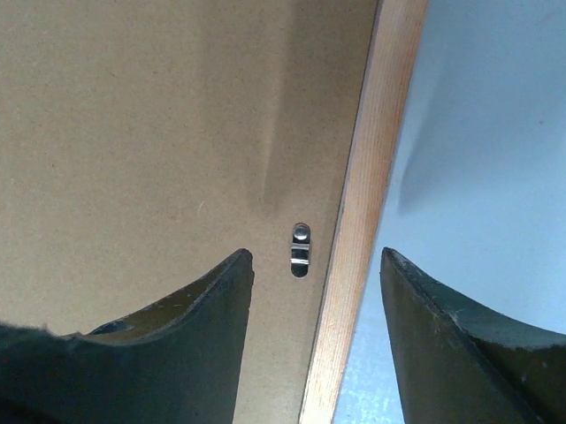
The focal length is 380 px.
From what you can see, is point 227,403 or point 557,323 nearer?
point 227,403

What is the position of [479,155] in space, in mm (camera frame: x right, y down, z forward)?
(75, -22, 139)

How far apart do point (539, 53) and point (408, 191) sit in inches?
2.61

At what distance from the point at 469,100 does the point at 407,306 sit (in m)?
0.082

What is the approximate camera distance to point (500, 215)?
0.144 meters

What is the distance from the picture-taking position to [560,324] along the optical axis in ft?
0.496

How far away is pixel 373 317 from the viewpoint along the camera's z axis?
0.159 meters

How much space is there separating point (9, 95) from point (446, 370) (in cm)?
19.7

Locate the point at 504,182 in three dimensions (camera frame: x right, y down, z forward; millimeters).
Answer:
(86, -11, 140)

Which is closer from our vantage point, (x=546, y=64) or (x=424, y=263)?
(x=546, y=64)

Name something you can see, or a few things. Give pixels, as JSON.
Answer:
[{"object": "backing board", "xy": [115, 132]}]

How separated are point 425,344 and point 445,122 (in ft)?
0.290

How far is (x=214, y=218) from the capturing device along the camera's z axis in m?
0.168

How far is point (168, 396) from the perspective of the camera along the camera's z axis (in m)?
0.069

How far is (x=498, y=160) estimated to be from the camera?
13.8cm

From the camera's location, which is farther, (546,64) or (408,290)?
(546,64)

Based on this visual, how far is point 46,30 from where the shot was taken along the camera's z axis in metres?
0.160

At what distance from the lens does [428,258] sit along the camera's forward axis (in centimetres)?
15.5
